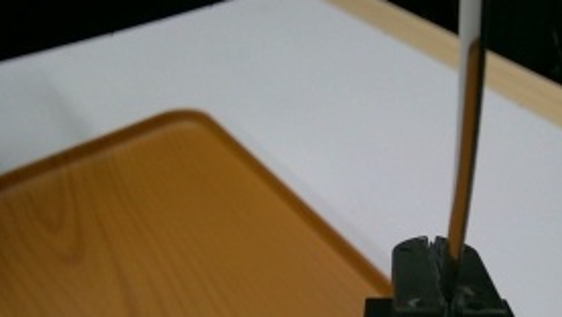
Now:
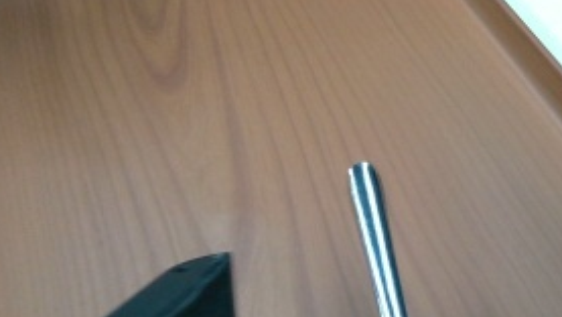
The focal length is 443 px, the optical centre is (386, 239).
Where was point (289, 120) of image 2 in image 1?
[159, 268]
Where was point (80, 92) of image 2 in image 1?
[3, 278]
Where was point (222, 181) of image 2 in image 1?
[118, 312]
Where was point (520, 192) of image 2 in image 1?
[301, 279]
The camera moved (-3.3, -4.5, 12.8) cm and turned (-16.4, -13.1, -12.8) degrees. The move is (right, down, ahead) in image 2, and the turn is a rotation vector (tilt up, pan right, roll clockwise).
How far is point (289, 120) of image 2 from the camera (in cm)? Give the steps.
Same point in image 1: (159, 268)
Lens distortion: small
With the camera's turn undone = (159, 268) rotated by (16.4, 13.1, 12.8) degrees = (283, 105)
Shift in y = 105 - 120 = -15 px
Pixels from centre = 105 - 239 = -134 px
Depth = (focal length × move down - pixels from centre × move ahead) / shift = (443 × (-4.5) - (-134) × 12.8) / (-15) = (-1993.5 - (-1715.2)) / (-15) = -278.3 / (-15) = 18.6 cm
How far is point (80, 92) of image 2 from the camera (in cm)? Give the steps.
Same point in image 1: (3, 278)
Lens distortion: small
With the camera's turn undone = (3, 278) rotated by (16.4, 13.1, 12.8) degrees = (156, 87)
Shift in x = 156 - 80 = 76 px
Pixels from centre = 156 - 386 = -230 px
Depth = (focal length × move right - pixels from centre × move ahead) / shift = (443 × (-3.3) - (-230) × 12.8) / 76 = (-1461.9 - (-2944)) / 76 = 1482.1 / 76 = 19.5 cm
